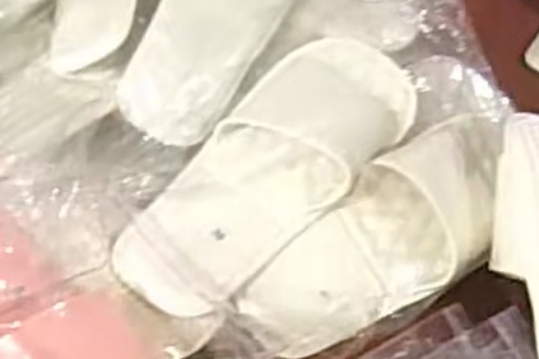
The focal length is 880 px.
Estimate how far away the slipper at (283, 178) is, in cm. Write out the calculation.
Edge pixels: (384, 54), (142, 298)
Physical size across the view ≈ 25.3 cm
Apparent size = √((384 − 142)² + (298 − 54)²) = 344 px
Depth = focal length × physical size / apparent size = 880 × 25.3 / 344 = 64.7 cm
